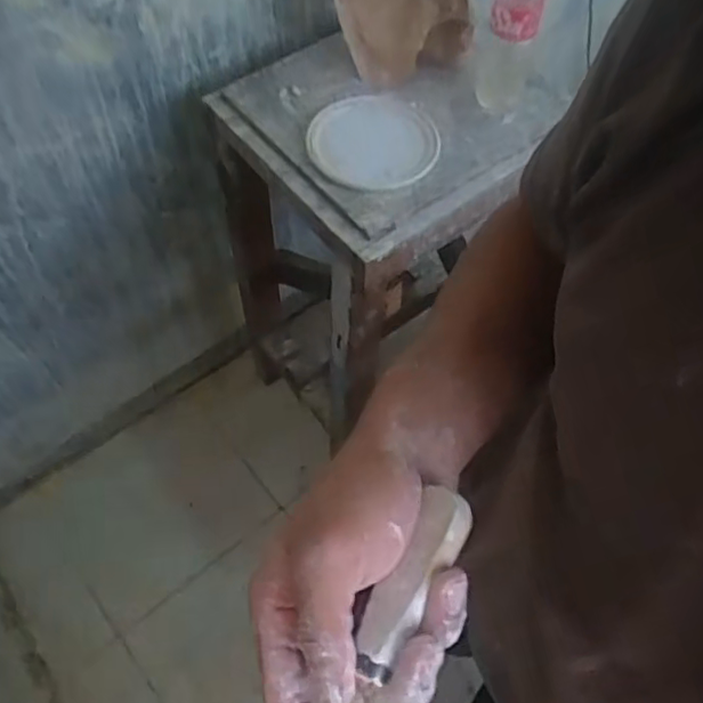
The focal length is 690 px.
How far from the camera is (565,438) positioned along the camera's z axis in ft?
1.043

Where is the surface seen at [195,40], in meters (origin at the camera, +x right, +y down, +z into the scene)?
(-0.235, -0.470, 1.030)

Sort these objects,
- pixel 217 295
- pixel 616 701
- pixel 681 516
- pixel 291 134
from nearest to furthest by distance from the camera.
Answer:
pixel 681 516 → pixel 616 701 → pixel 291 134 → pixel 217 295

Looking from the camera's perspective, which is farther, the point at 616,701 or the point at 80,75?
the point at 80,75

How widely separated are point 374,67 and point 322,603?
0.914 meters

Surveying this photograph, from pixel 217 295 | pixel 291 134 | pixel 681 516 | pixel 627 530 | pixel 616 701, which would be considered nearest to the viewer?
pixel 681 516

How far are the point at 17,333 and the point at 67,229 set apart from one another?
0.692 ft

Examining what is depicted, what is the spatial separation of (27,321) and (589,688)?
110.0cm

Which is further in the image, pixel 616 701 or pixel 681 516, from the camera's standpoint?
pixel 616 701

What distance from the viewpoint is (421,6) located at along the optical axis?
1.004 meters

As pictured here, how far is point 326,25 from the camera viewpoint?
3.955 feet

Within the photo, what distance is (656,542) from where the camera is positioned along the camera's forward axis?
26.6 cm

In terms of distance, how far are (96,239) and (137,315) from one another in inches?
8.81

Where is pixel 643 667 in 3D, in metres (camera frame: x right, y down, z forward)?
(0.130, 0.140, 0.306)

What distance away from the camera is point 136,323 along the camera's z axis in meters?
1.378

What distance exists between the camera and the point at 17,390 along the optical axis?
4.205 ft

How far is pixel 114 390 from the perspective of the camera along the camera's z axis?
4.785ft

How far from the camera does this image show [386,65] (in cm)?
101.9

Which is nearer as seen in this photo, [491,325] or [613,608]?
[613,608]

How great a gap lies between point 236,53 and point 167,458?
914mm

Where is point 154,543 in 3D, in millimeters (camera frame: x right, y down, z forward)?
(-426, 415, 1500)

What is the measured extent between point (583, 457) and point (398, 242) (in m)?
0.602

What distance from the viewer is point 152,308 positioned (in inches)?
54.43
